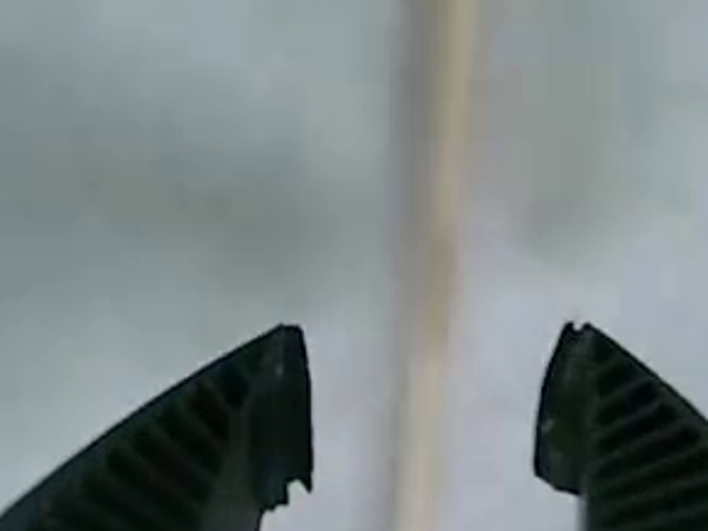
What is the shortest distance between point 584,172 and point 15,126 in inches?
2.91

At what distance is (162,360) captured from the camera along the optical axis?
0.145 metres

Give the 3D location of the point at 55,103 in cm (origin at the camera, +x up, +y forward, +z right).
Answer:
(2.0, 13.9, -3.8)

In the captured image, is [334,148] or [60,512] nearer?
[60,512]

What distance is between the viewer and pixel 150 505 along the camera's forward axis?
104mm

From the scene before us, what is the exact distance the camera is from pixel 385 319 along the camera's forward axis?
147 millimetres

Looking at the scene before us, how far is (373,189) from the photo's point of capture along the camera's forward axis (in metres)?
0.145

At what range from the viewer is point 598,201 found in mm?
148

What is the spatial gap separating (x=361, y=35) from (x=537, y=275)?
0.040 metres

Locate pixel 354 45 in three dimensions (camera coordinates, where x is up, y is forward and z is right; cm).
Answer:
(2.8, 14.1, 0.0)

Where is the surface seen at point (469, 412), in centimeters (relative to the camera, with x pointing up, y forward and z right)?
(-2.0, 15.0, 1.6)

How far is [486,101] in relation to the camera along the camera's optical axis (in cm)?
14.4

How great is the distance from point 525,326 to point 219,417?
0.166ft

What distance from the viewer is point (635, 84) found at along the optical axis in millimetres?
146

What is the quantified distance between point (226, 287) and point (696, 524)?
69mm

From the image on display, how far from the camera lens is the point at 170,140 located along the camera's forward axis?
0.141 meters

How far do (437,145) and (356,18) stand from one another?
0.020 m

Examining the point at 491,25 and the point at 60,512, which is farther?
the point at 491,25

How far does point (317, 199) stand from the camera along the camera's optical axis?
144 millimetres

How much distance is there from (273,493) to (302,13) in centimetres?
6.0

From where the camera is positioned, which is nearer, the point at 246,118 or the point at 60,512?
the point at 60,512
